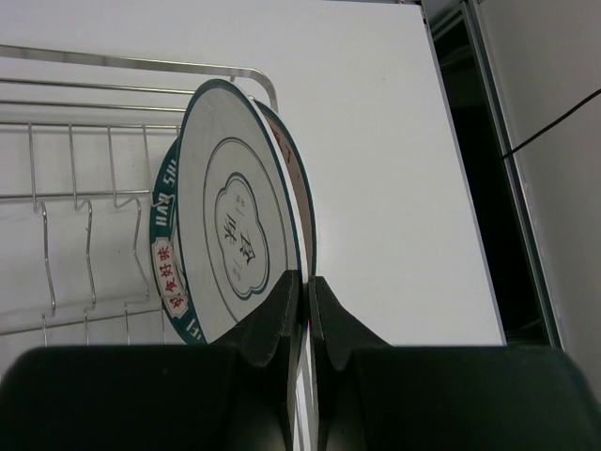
Question: What depth would a depth sensor at the camera report for pixel (580, 220)?
Answer: Estimated at 61.8 cm.

Question: From the camera, how far is pixel (507, 130)?
Answer: Approximately 68.4 cm.

Question: Is pixel (544, 227) more distant from the camera than 170 cm? Write 1 for yes and 0 for no.
Answer: 0

Question: I need the depth offset of pixel (362, 296) relative to pixel (43, 306), please.
Answer: Depth difference is 13.0 cm.

